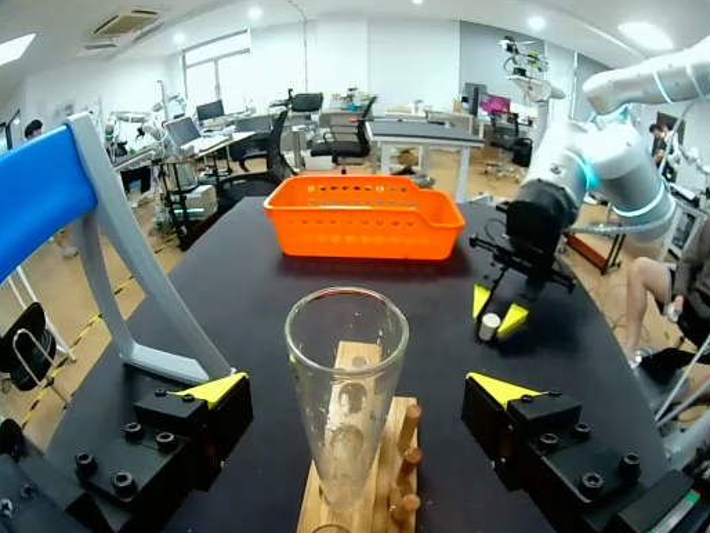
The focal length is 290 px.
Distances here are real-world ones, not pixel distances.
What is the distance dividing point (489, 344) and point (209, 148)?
77.33 inches

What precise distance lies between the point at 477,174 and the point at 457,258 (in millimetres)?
3645

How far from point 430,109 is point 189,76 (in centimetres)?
490.3

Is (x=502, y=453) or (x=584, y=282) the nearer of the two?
(x=502, y=453)

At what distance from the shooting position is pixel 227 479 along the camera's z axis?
17.9 centimetres

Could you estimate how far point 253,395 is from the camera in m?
0.255

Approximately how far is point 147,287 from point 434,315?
305 mm

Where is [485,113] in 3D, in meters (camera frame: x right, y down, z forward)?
(2.165, -2.550, 4.060)

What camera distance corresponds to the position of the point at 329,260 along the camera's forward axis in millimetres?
444

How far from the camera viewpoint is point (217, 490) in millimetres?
168

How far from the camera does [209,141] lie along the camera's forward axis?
5.891ft

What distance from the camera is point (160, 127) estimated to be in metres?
1.954

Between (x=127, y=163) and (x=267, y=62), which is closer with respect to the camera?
(x=127, y=163)

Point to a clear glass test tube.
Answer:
(344,380)

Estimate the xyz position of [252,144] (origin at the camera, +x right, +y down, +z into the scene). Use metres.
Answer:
(-1.493, -1.783, 3.823)

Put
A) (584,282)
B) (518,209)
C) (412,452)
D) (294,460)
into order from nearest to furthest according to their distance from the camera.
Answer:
(412,452)
(294,460)
(518,209)
(584,282)

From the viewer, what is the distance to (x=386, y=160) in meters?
1.754

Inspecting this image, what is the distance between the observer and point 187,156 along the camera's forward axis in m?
1.518
